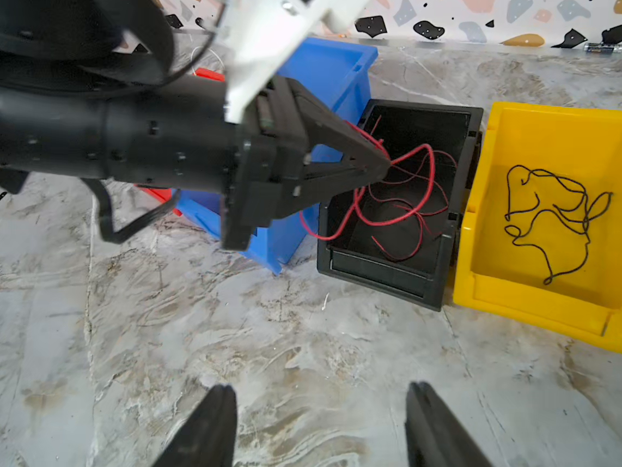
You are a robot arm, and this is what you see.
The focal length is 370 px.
The yellow bin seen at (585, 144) lies roughly 0.36 m from the fingertips.
